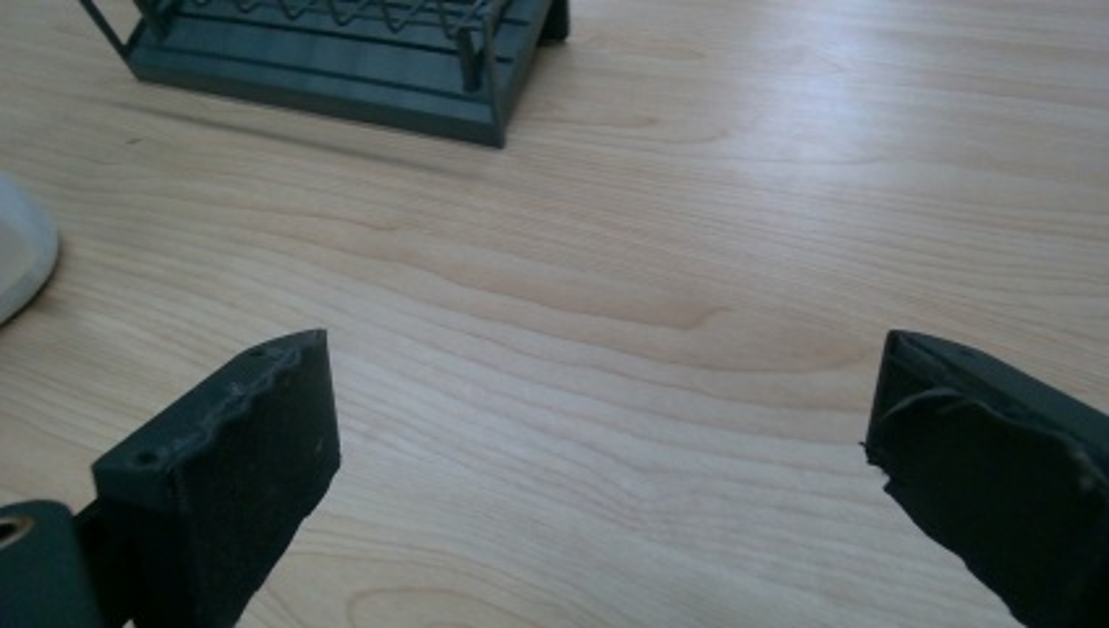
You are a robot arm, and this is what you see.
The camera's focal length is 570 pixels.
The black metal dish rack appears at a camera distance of 10.3 inches.
